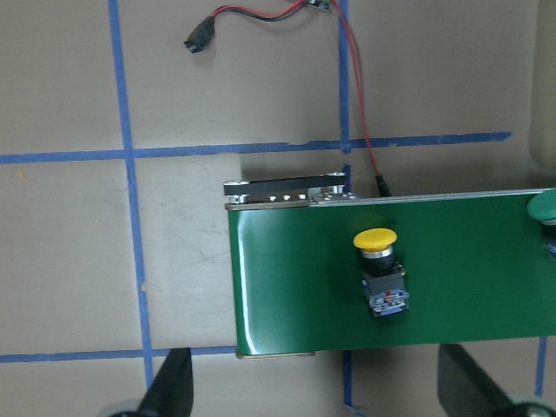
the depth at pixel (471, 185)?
~17.9 inches.
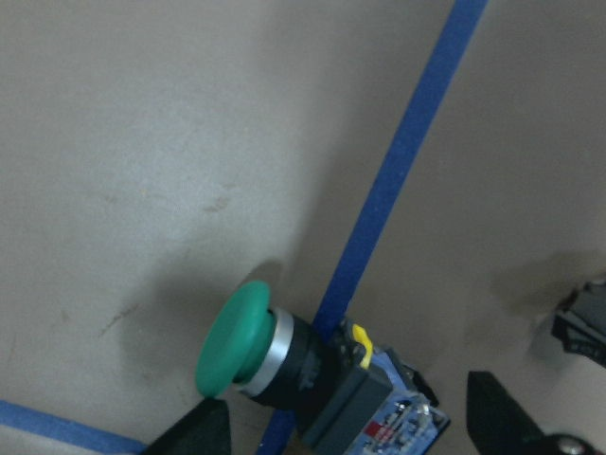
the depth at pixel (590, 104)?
~6.0 inches.
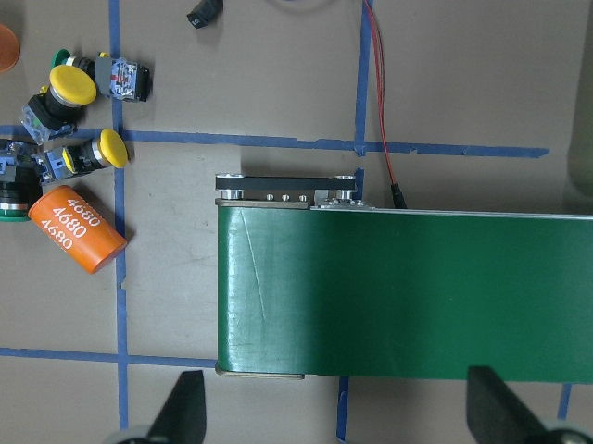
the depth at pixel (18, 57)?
~16.3 inches.
